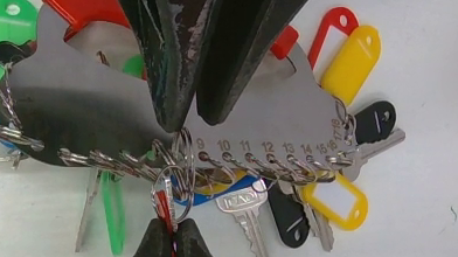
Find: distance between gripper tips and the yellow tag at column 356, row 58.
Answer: Distance from the fingertips to the yellow tag at column 356, row 58: 138 millimetres.
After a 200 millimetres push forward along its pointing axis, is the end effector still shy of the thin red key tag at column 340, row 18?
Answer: No
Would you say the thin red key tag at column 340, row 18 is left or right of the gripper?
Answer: To center on the thin red key tag at column 340, row 18, the arm must translate right.
